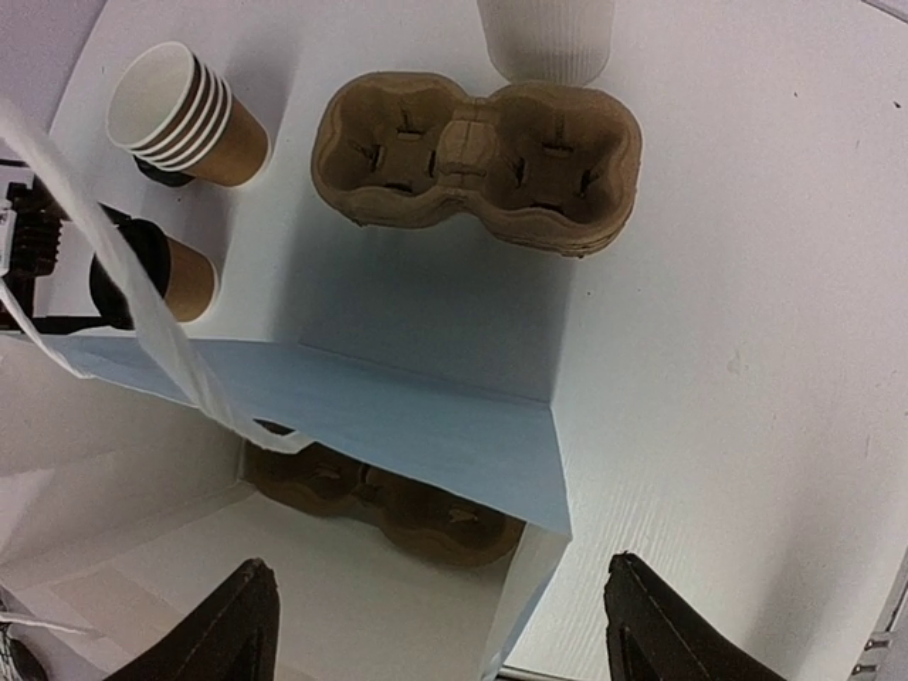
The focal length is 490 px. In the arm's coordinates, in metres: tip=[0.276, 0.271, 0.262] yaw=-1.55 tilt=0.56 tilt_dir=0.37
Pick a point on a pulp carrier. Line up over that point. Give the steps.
Pulp carrier: pixel (383, 504)
Going straight down, the gripper lands at: (517, 432)
Offset right in the picture ≈ -0.087 m
Offset up in the picture ≈ -0.043 m
Picture right, in the arm's axes = (cos(yaw), sin(yaw)) = (cos(-1.55), sin(-1.55)) = (0.021, -1.000)
Picture up, in the arm's axes = (-sin(yaw), cos(yaw)) = (1.000, 0.021)
Move = offset right · picture right + offset up · picture up = -0.087 · (0.021, -1.000) + (-0.043) · (1.000, 0.021) = (-0.045, 0.086) m
New position = tip + move = (0.276, 0.271) + (-0.045, 0.086) = (0.231, 0.357) m
Length of the move = √((-0.045)² + 0.086²) = 0.097 m
Lined up already (within 0.02 m)? 0.097 ≥ 0.02, so no
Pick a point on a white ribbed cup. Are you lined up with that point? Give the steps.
White ribbed cup: pixel (546, 36)
Going straight down, the gripper lands at: (517, 432)
Offset right in the picture ≈ 0.038 m
Offset up in the picture ≈ 0.272 m
Picture right, in the arm's axes = (cos(yaw), sin(yaw)) = (cos(-1.55), sin(-1.55)) = (0.021, -1.000)
Picture up, in the arm's axes = (-sin(yaw), cos(yaw)) = (1.000, 0.021)
Move = offset right · picture right + offset up · picture up = 0.038 · (0.021, -1.000) + 0.272 · (1.000, 0.021) = (0.273, -0.032) m
New position = tip + move = (0.276, 0.271) + (0.273, -0.032) = (0.549, 0.239) m
Length of the move = √(0.273² + (-0.032)²) = 0.275 m
Lined up (within 0.02 m)? 0.275 ≥ 0.02, so no
